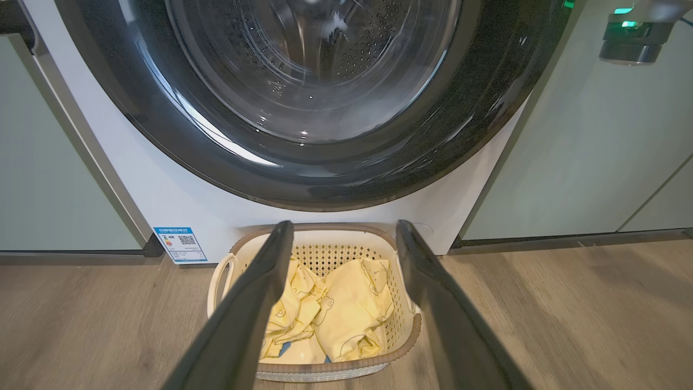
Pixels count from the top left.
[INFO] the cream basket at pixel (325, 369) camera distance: 12 in
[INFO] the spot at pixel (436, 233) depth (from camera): 22 in
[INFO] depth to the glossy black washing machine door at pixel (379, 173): 14 in
